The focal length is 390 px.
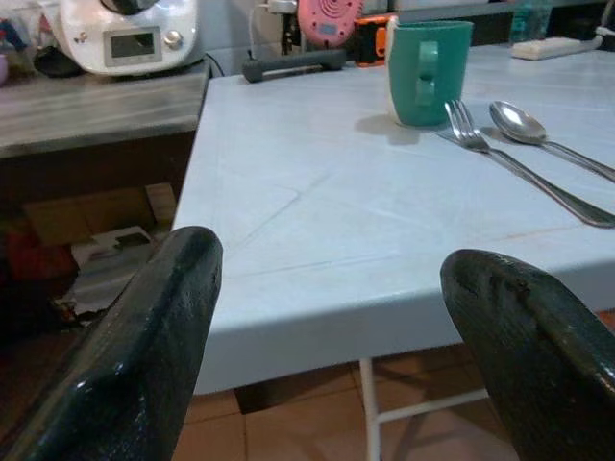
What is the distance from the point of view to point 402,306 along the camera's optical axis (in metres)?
0.191

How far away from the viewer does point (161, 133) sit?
52.3 cm

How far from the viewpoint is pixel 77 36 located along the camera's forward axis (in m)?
0.810

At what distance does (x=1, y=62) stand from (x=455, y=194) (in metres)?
1.073

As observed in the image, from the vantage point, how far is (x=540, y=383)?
68mm

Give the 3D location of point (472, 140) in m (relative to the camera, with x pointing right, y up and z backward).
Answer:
(0.144, 0.080, -0.350)

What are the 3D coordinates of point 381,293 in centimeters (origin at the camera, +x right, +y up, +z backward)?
(3.4, -3.0, -18.7)

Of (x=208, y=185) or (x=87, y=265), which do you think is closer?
(x=208, y=185)

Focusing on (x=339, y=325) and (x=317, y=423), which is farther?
(x=317, y=423)

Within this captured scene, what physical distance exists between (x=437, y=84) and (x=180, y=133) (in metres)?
0.338

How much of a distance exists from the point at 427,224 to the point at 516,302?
0.167 metres

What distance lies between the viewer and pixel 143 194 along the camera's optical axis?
1.079 m

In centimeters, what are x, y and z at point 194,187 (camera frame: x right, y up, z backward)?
(-9.2, 3.3, -31.0)

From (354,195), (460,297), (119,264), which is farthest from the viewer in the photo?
(119,264)

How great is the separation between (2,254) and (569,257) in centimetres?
133.1

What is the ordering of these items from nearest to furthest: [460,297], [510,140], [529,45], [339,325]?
1. [460,297]
2. [339,325]
3. [510,140]
4. [529,45]

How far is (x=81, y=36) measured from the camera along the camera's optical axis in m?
0.811

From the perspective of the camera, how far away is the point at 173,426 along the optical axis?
7.2 centimetres

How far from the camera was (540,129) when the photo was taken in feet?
1.108

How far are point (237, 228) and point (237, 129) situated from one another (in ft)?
0.781

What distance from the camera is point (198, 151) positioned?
0.391m

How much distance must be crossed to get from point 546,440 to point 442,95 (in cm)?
35.2

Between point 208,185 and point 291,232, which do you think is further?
point 208,185
